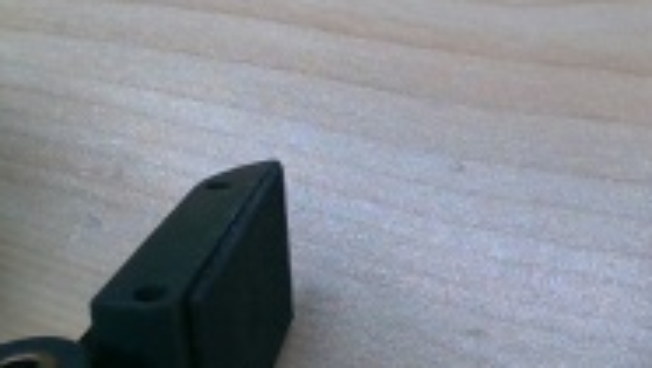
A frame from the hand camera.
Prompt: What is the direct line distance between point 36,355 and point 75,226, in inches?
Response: 2 in

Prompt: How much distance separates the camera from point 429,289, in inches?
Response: 4 in

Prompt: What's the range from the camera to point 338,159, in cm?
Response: 12 cm

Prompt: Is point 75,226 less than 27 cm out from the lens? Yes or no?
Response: yes

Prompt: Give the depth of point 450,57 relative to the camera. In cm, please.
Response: 13 cm

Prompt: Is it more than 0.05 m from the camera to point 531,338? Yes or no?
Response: yes

